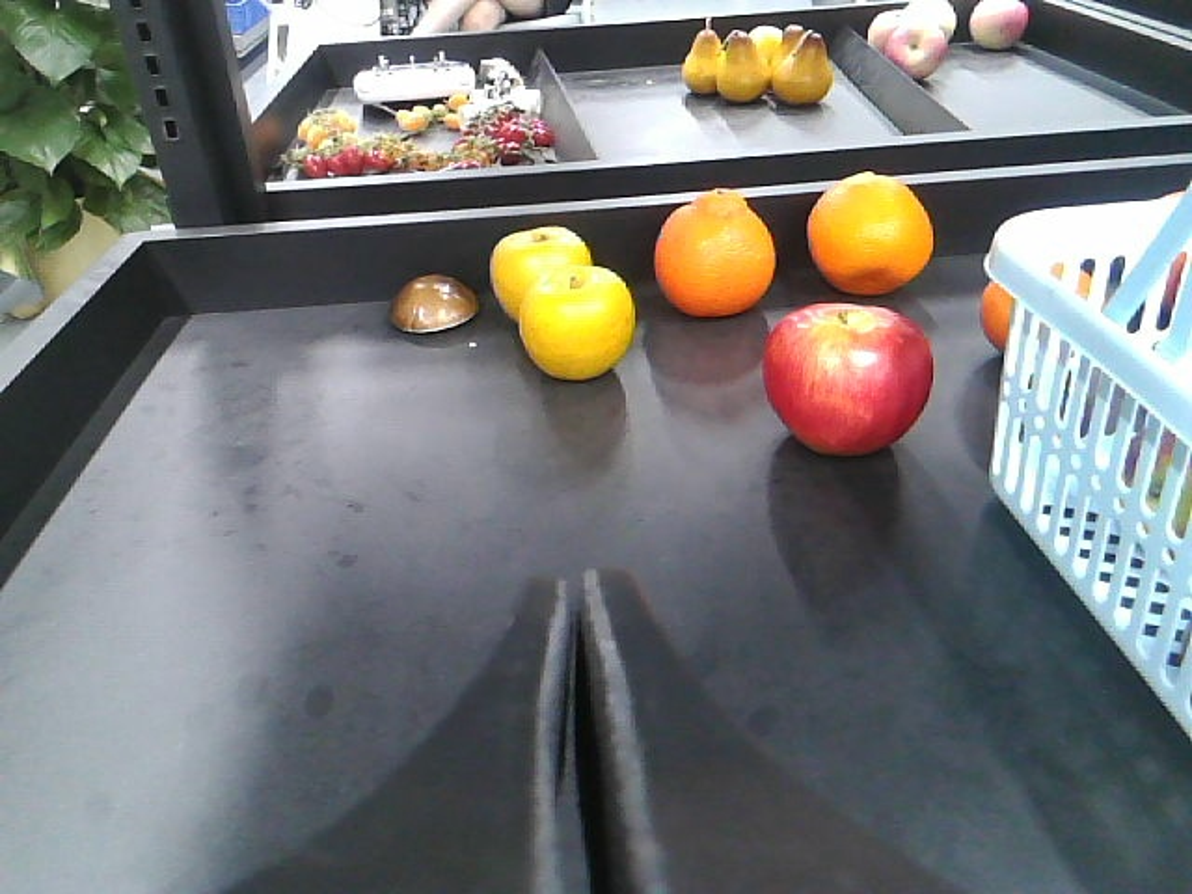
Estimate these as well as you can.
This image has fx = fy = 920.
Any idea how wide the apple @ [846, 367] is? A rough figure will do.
4 inches
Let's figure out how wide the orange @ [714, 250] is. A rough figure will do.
4 inches
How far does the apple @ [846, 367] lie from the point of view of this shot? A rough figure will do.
20 inches
